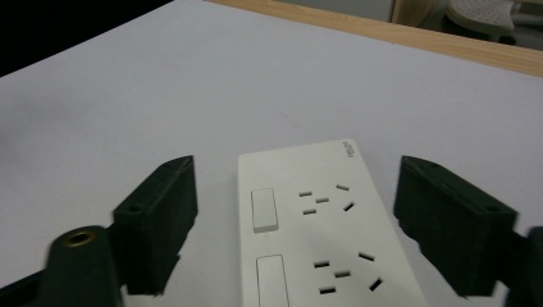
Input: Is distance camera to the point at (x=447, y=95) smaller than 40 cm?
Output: yes
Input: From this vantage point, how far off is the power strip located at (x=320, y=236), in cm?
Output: The power strip located at (x=320, y=236) sits about 15.1 cm away.
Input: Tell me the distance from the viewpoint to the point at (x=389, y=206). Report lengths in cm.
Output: Its depth is about 18.6 cm.
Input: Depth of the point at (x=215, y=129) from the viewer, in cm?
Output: It's 25.8 cm away.
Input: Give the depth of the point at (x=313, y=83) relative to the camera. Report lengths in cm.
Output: Roughly 29.1 cm.
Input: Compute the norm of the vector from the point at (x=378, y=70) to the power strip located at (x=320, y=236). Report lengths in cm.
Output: Around 21.1 cm, point to point.
